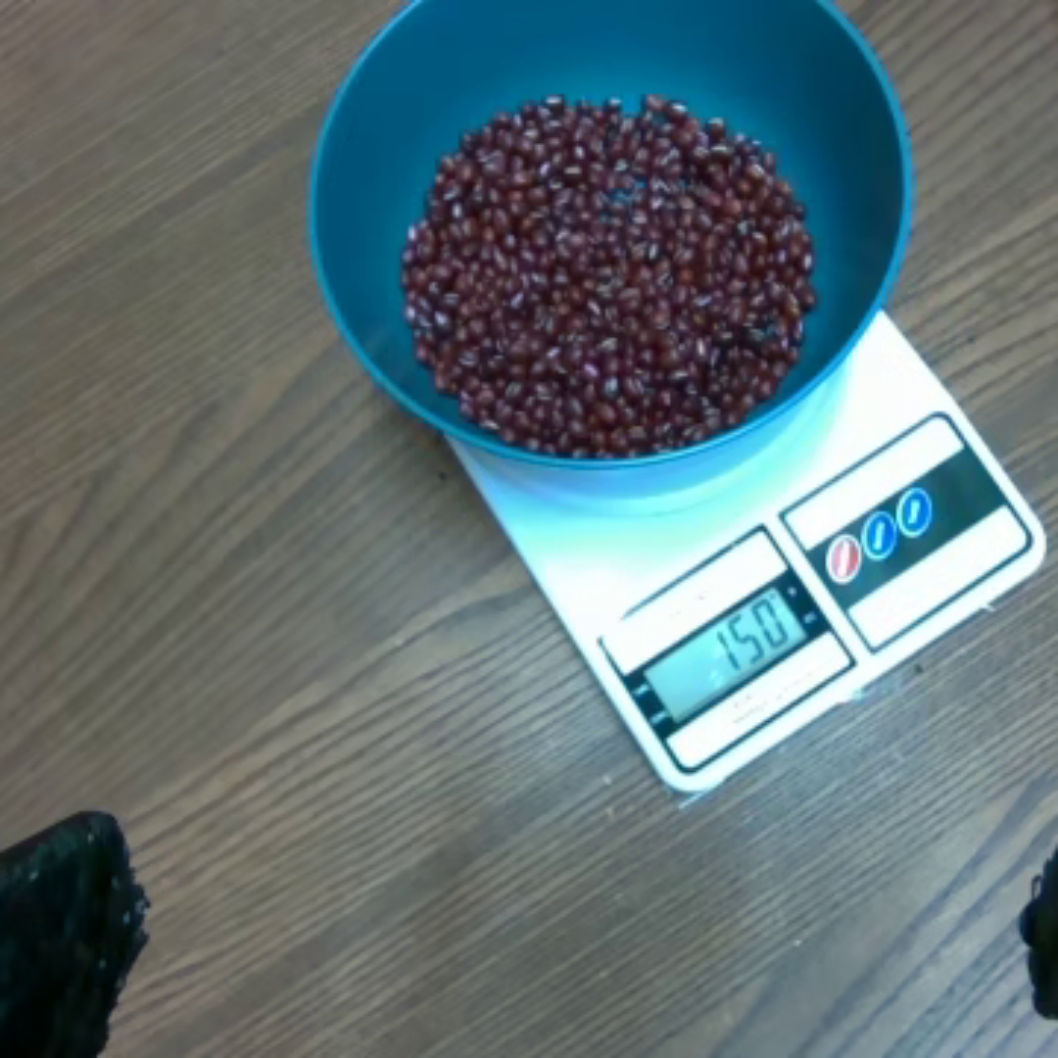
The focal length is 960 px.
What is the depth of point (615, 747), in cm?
32.7
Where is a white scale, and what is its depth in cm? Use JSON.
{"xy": [753, 568], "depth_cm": 31.9}
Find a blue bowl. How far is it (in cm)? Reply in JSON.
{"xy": [765, 60], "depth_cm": 29.8}
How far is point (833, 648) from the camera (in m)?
0.32
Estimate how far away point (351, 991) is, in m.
0.31
